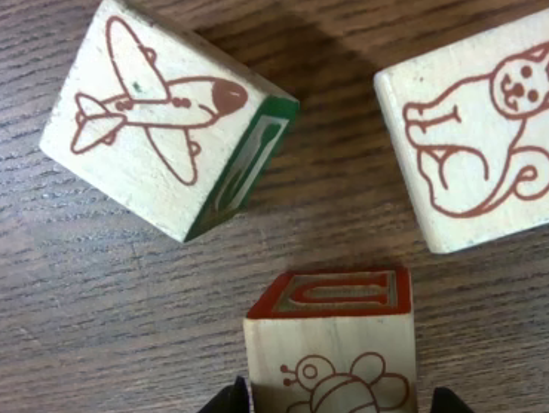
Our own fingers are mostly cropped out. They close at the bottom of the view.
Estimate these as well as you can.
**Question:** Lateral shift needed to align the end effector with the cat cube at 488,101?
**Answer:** Right: 2 cm

